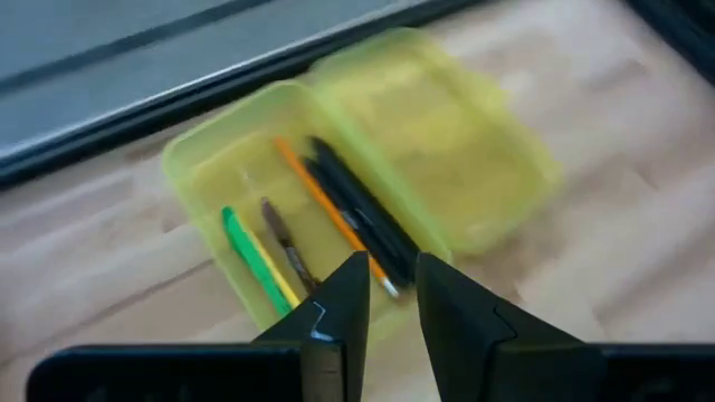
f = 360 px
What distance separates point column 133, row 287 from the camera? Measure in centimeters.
The depth of point column 133, row 287 is 28 centimeters.
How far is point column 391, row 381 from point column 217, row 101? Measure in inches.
The Euclidean distance from point column 391, row 381 to point column 217, row 101 measures 11 inches.
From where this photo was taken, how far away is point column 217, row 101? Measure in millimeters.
The distance between the lens and point column 217, row 101 is 337 millimeters.
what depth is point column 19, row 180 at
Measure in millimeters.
Point column 19, row 180 lies at roughly 304 millimeters from the camera.
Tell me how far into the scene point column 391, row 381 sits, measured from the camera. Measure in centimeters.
Measured from the camera, point column 391, row 381 is 27 centimeters away.
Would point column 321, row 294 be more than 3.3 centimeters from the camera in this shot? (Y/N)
Y
